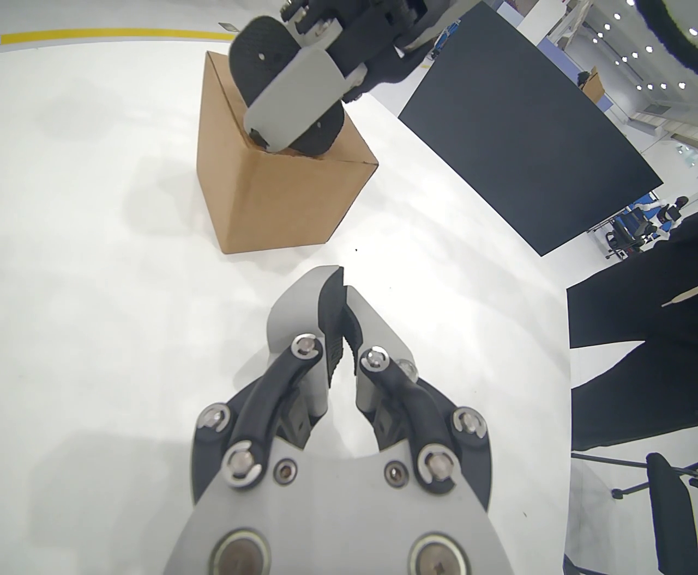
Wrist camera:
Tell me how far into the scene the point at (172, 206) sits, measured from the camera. 17.1 cm
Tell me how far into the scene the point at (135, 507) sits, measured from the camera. 9.6 cm
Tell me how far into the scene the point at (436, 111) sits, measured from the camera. 87.0 cm
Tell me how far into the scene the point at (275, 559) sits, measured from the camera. 4.4 cm
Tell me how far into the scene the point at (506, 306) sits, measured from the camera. 29.9 cm
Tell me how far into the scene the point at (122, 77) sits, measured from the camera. 20.8 cm
